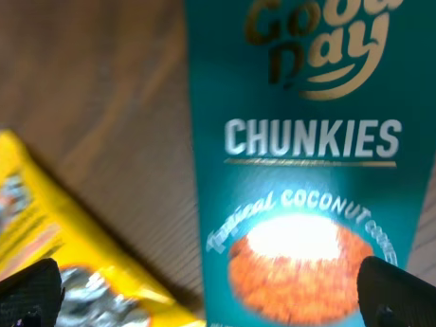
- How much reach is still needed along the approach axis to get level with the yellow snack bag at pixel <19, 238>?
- Around 6.8 centimetres.
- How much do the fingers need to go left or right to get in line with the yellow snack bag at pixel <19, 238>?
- Left 10.5 centimetres.
